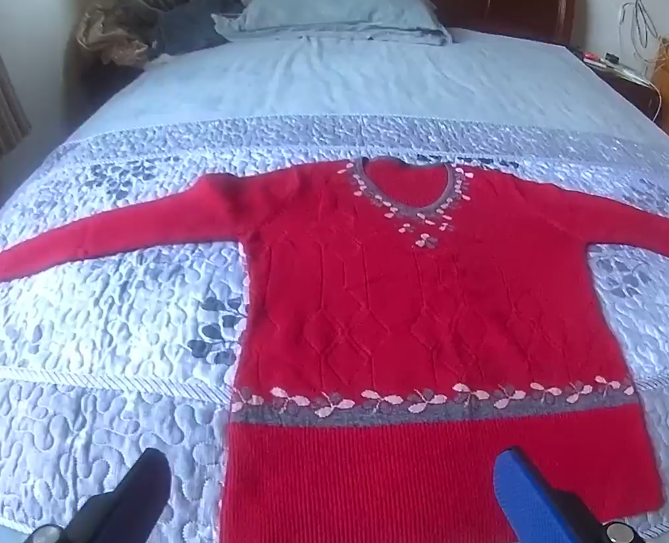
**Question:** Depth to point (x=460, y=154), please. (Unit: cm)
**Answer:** 69.8cm

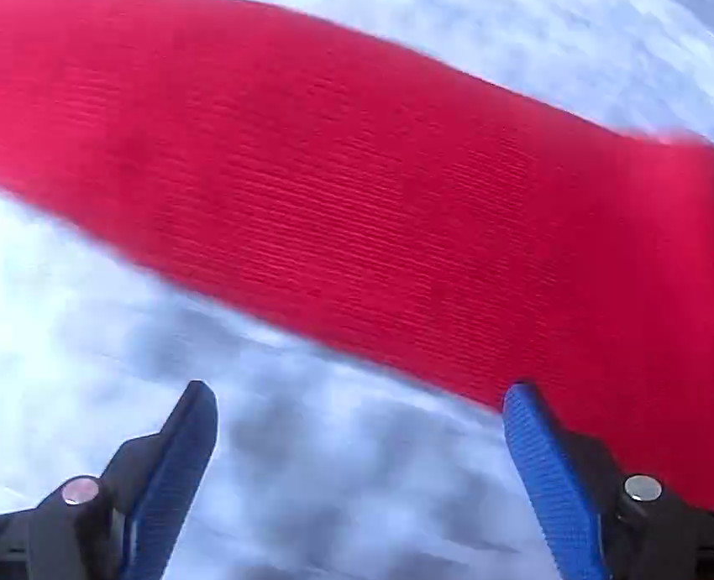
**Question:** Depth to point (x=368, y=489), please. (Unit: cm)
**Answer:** 15.6cm

